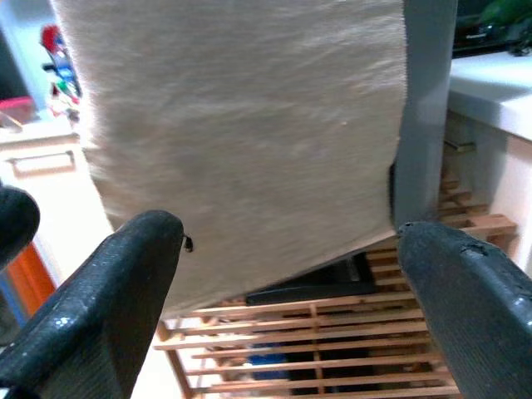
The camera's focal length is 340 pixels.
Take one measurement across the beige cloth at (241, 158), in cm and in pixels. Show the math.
Actual span ≈ 29.7 cm
Edge pixels: (87, 158), (393, 158)
Apparent span = 393 - 87 = 306 px
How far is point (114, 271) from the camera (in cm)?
6.5
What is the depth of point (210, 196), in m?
0.323
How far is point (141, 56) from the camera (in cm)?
26.7
